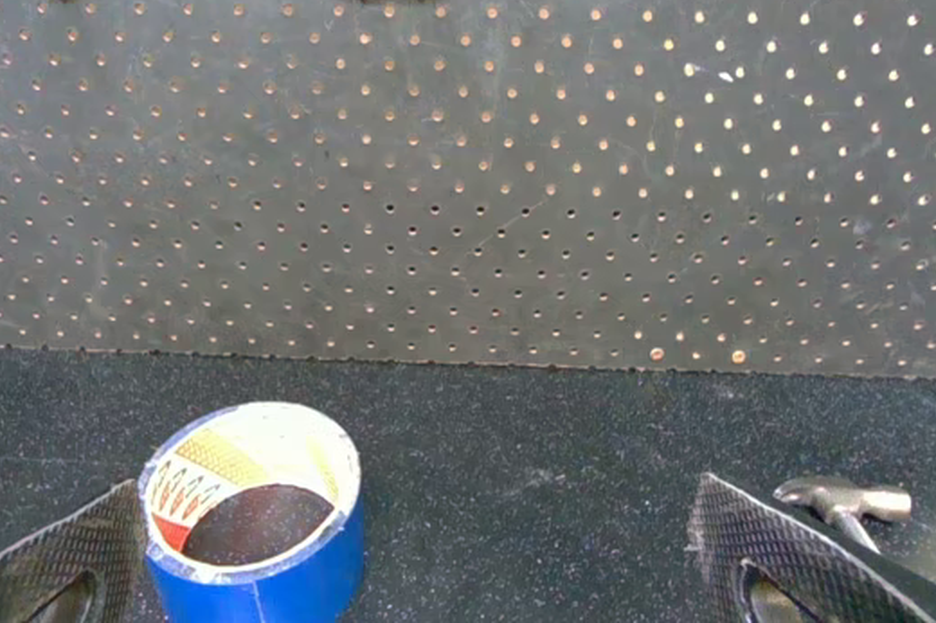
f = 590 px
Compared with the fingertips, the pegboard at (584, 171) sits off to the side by 3 in to the right.
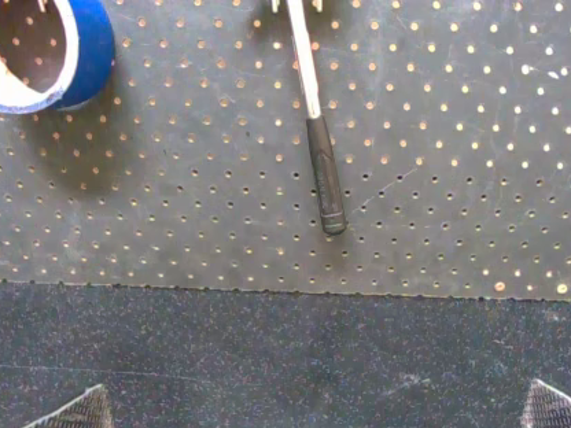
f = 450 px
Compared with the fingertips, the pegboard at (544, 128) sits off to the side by 6 in to the right.
